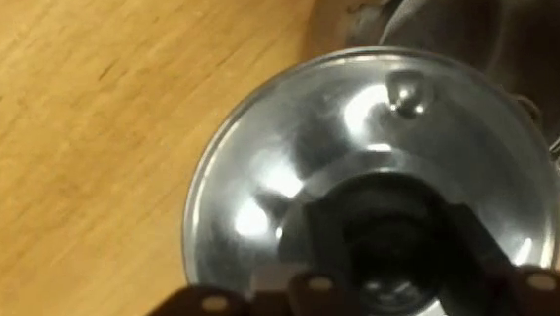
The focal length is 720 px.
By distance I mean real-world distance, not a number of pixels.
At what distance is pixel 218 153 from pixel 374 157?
1.48 inches

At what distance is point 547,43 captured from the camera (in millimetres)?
299

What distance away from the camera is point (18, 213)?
13.36 inches

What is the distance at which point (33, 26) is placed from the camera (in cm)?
30.8

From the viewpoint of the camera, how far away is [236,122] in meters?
0.174

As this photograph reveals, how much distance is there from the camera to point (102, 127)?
0.332 metres

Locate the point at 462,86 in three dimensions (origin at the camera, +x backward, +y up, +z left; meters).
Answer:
(-0.174, 0.017, -0.044)

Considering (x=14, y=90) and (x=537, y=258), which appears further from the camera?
(x=14, y=90)

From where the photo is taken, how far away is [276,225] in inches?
6.95

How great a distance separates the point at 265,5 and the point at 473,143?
172 mm

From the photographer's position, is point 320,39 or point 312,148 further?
point 320,39

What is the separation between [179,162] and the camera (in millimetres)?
348

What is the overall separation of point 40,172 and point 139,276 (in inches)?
2.93

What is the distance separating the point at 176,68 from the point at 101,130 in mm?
46

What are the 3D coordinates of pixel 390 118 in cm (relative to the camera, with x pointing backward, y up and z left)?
(-17.4, 1.0, -2.6)

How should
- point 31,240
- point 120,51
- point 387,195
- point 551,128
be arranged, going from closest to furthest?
1. point 387,195
2. point 551,128
3. point 120,51
4. point 31,240

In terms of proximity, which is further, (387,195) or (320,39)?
(320,39)

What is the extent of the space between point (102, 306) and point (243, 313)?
270 millimetres

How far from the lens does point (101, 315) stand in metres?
0.372

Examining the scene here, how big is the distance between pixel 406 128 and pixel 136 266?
22.5cm

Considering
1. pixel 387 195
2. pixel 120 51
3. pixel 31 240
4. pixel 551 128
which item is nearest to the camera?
pixel 387 195

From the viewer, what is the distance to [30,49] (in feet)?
1.020

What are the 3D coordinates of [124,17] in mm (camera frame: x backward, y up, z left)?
(-315, 61, 68)
